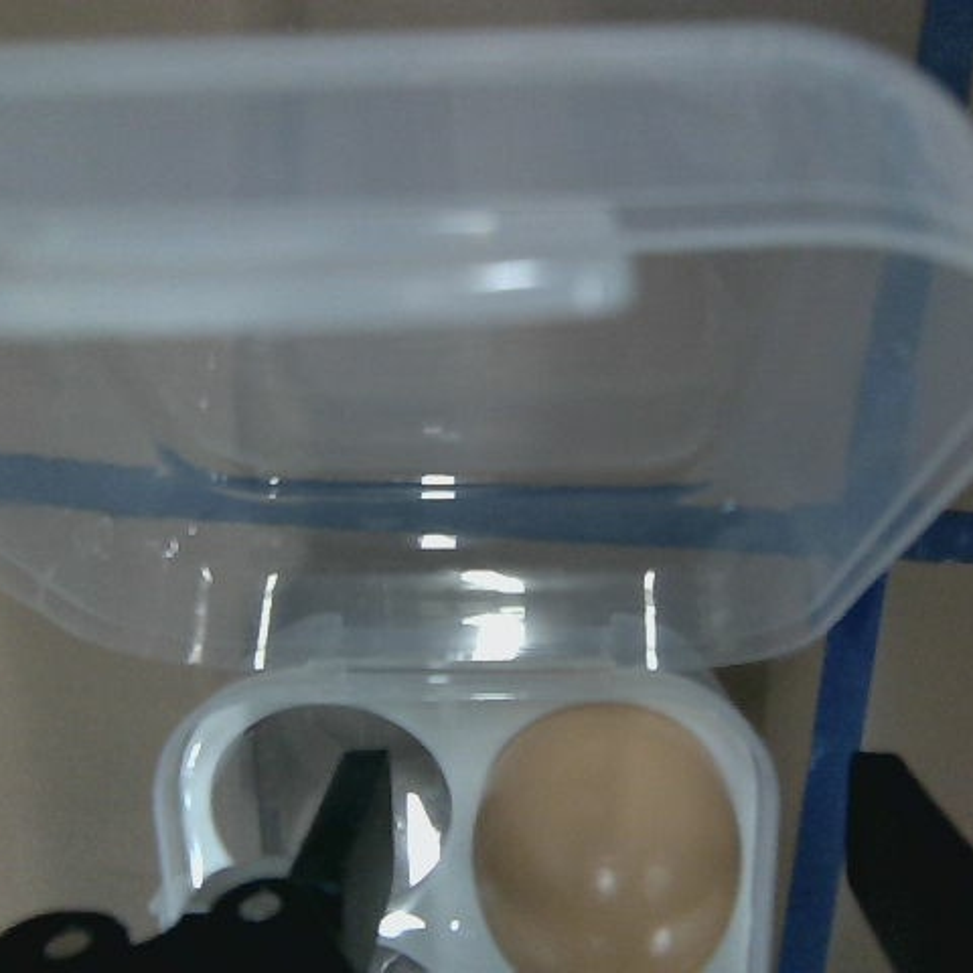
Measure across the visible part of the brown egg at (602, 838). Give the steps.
Actual size ≈ 4.0 cm
Opposite edges: (475, 838), (738, 838)
Size in the image = 738 − 475 = 263 px
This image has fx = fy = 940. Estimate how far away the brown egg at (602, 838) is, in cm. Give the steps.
Depth = focal length × actual size / size in the image = 940 × 4.0 / 263 = 14.3 cm
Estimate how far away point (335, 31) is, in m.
0.159
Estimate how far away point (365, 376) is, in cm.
17.1
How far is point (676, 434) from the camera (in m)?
0.173
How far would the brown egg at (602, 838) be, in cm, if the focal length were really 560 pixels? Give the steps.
Depth = focal length × actual size / size in the image = 560 × 4.0 / 263 = 8.5 cm
